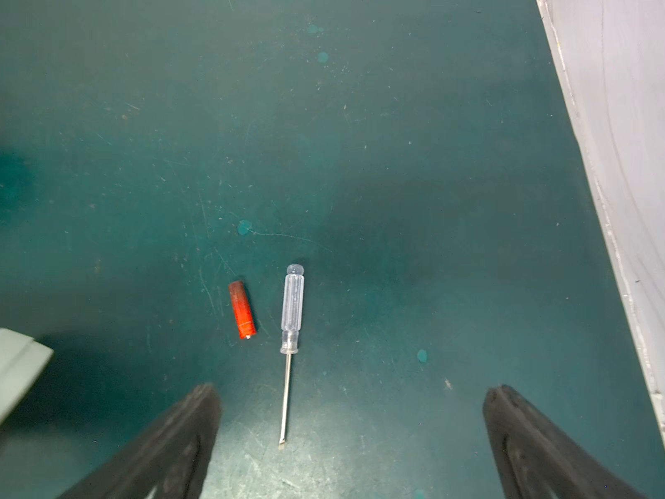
Query: distance from fingertips to the screwdriver at (292, 311)? (in cm) Roughly is fine. Just the number.
Result: 18
Query: Is the battery at (242, 311) leftward or rightward of the gripper?
Result: left
Query: How far forward, along the gripper's axis, is the battery at (242, 311) from the tips of the jaws? (in cm) Roughly is fine. Just the number.
Result: 15
